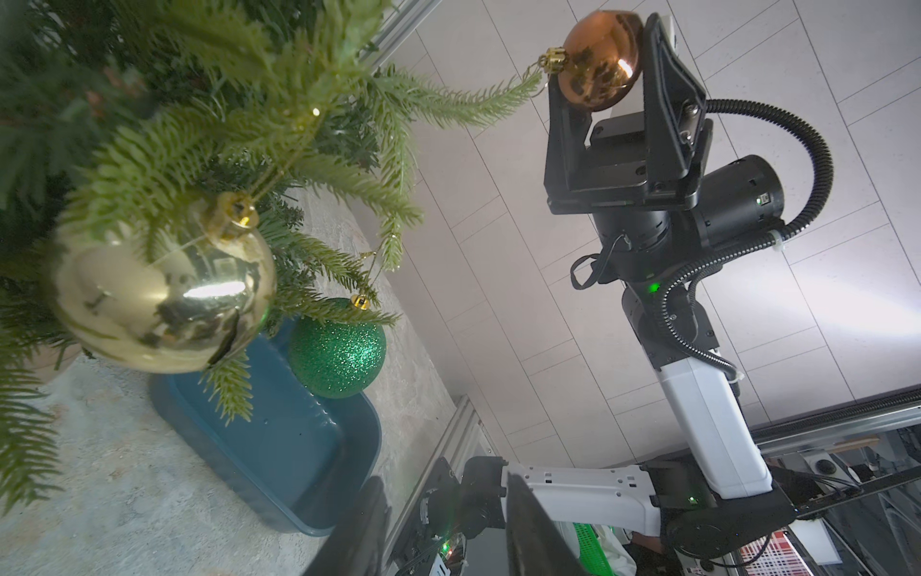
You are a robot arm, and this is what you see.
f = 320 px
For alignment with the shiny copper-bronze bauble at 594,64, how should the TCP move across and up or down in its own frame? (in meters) Move the gripper 0.088 m to the right and 0.120 m up.
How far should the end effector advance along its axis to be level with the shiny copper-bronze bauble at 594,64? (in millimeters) That'd be 170 mm.
